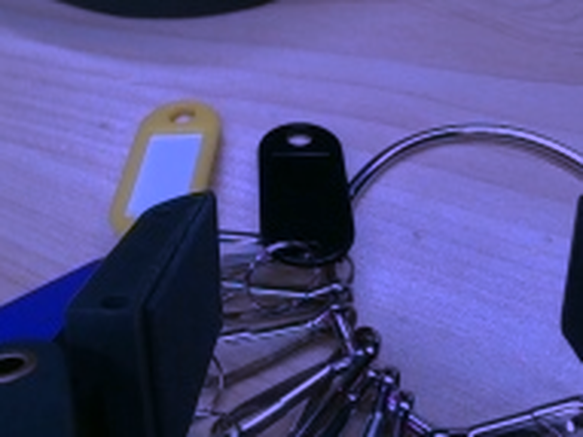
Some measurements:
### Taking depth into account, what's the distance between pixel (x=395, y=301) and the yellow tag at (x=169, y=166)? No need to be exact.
6cm.

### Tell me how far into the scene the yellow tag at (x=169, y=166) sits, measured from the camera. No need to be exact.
16cm.

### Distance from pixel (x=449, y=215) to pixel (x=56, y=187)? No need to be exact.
10cm.

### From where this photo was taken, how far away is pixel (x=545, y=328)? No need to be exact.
15cm.

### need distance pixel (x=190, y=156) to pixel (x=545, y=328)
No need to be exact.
9cm.

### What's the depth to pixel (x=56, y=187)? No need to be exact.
17cm.

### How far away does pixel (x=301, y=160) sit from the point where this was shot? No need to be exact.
16cm.

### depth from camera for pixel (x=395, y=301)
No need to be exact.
15cm.

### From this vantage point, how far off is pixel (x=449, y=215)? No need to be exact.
16cm.

